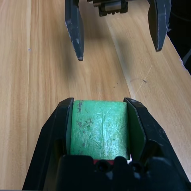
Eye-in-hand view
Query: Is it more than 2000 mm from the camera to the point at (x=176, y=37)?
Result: No
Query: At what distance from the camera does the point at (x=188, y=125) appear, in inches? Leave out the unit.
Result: 7.5
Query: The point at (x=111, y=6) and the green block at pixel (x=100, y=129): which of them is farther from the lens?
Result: point at (x=111, y=6)
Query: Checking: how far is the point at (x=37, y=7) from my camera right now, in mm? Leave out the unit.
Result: 320
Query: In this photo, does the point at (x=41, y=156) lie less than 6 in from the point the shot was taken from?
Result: Yes
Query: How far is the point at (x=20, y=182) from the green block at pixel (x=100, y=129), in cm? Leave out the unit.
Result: 12.5
